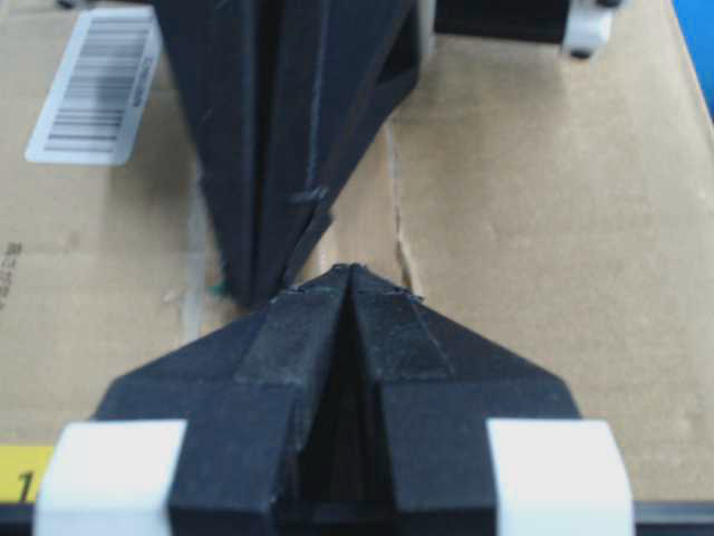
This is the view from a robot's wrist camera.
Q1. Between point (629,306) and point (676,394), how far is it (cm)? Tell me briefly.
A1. ~1.9 centimetres

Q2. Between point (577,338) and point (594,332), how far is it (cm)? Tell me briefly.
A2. ~0.4 centimetres

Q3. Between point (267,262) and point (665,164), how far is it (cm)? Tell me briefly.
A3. ~9.4 centimetres

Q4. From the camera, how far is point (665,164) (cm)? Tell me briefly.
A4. That's 15.8 centimetres.

